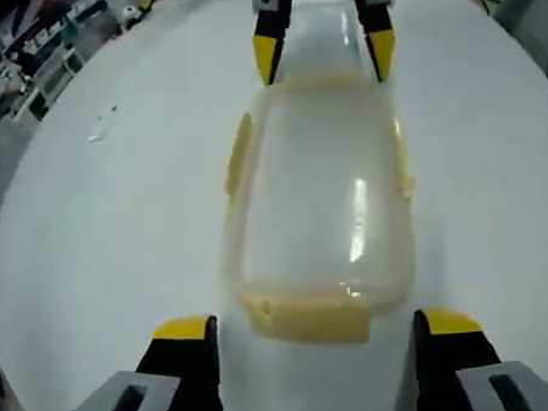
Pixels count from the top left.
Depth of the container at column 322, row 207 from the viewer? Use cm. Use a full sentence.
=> The distance between the lens and the container at column 322, row 207 is 15.7 centimeters.
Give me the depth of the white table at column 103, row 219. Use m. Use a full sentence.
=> The white table at column 103, row 219 appears at a camera distance of 0.214 meters.
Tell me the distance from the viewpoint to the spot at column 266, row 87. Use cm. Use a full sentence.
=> The distance between the lens and the spot at column 266, row 87 is 23.0 centimeters.
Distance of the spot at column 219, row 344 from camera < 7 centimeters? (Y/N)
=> N.
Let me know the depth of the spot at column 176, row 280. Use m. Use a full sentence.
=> The estimated depth of the spot at column 176, row 280 from the camera is 0.162 meters.
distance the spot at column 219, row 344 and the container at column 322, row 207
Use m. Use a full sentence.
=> The distance of the spot at column 219, row 344 from the container at column 322, row 207 is about 0.105 meters.
